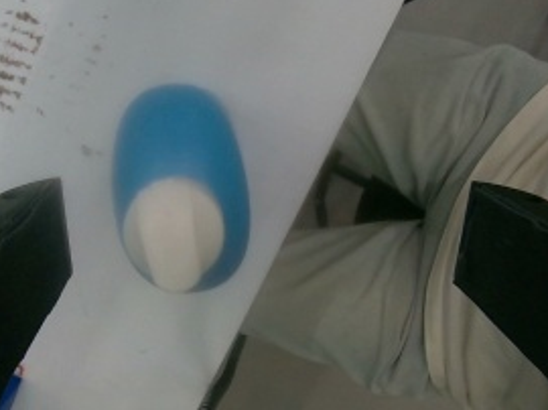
If each half of the frame held a separate inventory, which half's inventory, left or right, would contain the bottle at x=179, y=189?
Answer:
left
If the image were mirrored left to right before planning, on which side, right or left, would the bottle at x=179, y=189 appear?
Answer:
right
